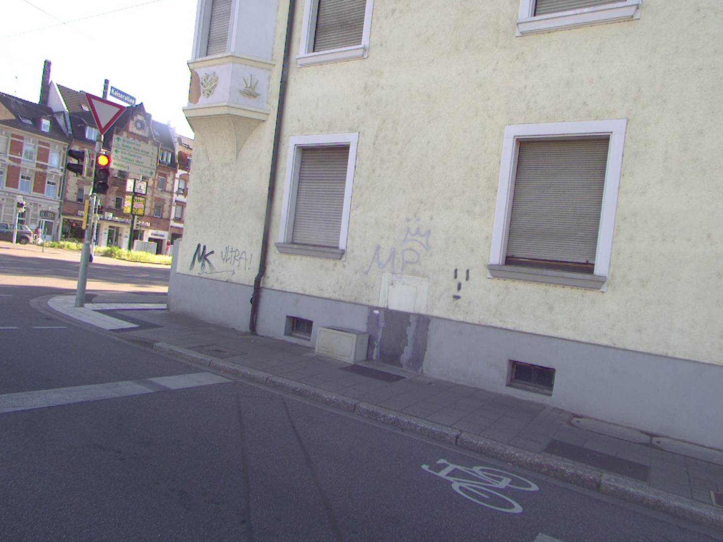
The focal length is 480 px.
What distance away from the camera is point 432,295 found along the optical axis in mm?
7255

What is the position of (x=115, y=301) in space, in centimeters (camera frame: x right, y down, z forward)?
(-590, 70, 1176)

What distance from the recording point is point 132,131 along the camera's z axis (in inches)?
2392

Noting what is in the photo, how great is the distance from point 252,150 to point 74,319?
4.45m

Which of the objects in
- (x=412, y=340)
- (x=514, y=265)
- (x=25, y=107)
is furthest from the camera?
(x=25, y=107)

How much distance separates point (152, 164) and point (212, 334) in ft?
15.5

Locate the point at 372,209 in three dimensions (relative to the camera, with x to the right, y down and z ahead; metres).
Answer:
(0.19, -0.97, 7.92)

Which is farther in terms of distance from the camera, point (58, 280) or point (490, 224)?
point (58, 280)

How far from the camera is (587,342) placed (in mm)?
6080

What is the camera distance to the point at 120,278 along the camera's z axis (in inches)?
759

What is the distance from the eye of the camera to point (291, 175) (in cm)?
892

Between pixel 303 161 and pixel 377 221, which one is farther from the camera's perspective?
pixel 303 161

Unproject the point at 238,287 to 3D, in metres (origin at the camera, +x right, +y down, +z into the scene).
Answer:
(-2.35, 0.30, 9.38)

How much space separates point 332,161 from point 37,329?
5.42 metres

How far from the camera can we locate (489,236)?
6.86m

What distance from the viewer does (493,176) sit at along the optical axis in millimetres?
6834

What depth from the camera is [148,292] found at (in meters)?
16.0

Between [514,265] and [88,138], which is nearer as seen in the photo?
[514,265]

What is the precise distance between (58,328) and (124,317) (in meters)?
1.58

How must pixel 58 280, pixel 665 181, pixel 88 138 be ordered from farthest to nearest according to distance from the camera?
1. pixel 88 138
2. pixel 58 280
3. pixel 665 181

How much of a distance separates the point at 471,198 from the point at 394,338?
2.33 meters

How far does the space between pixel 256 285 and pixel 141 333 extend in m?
2.07

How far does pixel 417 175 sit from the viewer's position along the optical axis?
24.5ft
